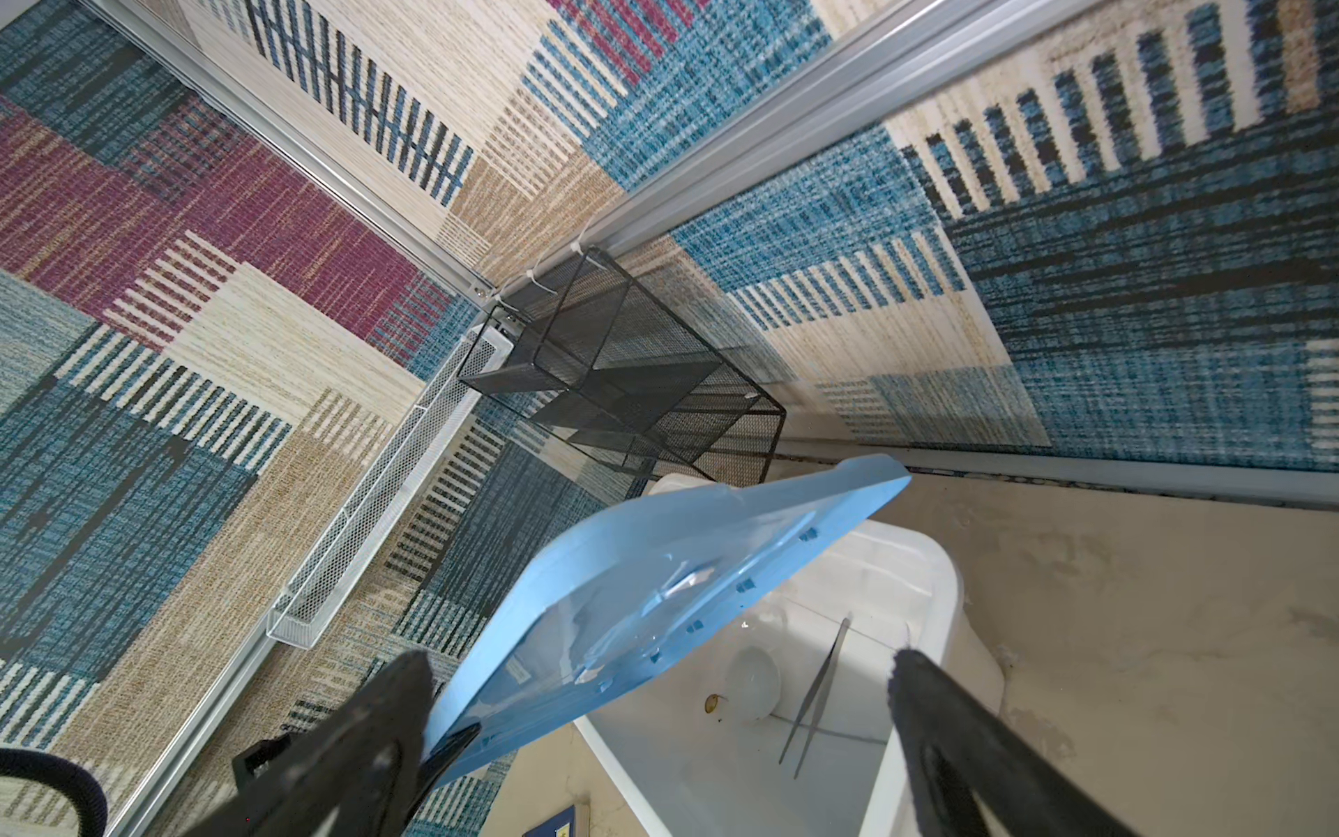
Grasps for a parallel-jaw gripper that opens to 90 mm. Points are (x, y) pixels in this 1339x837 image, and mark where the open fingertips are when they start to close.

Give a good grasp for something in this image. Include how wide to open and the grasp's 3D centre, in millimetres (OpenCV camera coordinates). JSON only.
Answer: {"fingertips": [[745, 733], [775, 645]], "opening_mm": 84, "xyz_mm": [103, 270, 493]}

